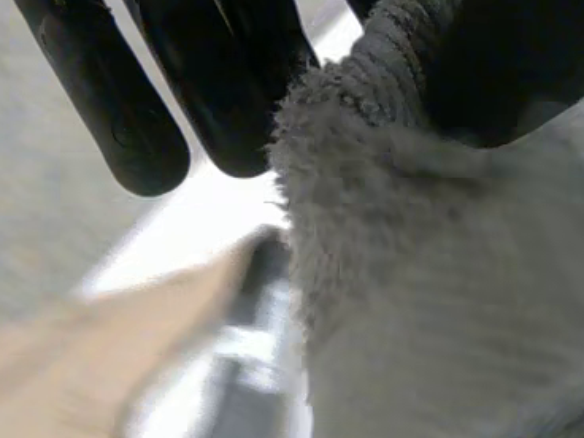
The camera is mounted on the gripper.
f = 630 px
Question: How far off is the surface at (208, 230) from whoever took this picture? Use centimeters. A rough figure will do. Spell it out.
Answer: fifty-two centimetres

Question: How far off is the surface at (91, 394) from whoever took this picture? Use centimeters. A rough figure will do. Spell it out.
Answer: thirty-two centimetres

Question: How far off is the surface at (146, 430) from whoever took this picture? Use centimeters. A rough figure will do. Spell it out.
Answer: thirty centimetres

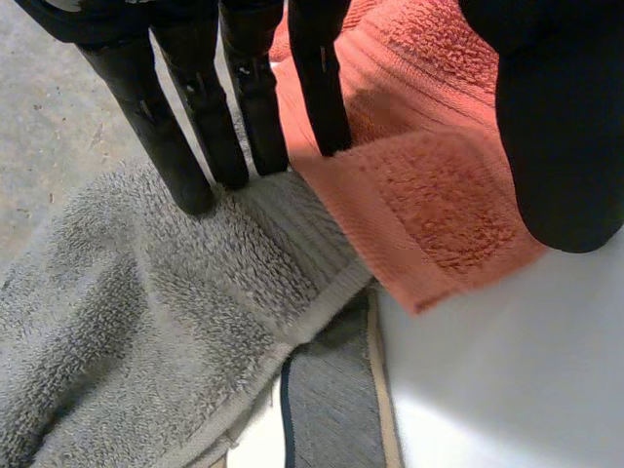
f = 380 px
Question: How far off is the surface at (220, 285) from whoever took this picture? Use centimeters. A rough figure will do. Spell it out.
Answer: fifteen centimetres

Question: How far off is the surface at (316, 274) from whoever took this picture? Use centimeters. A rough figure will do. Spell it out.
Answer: fourteen centimetres

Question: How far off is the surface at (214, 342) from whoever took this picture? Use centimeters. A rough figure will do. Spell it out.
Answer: fifteen centimetres

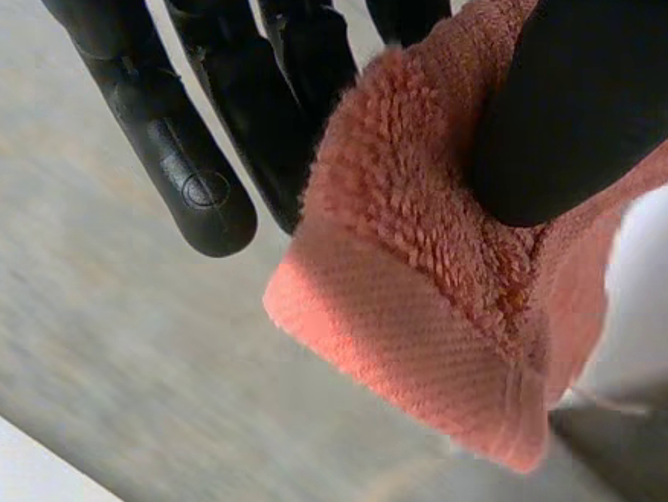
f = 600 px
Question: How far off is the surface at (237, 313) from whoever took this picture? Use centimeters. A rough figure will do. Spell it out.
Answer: sixty-four centimetres

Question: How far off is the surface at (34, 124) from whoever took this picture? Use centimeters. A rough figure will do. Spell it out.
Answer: sixty-three centimetres

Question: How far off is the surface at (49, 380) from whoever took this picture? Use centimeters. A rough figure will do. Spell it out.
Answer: sixty-four centimetres

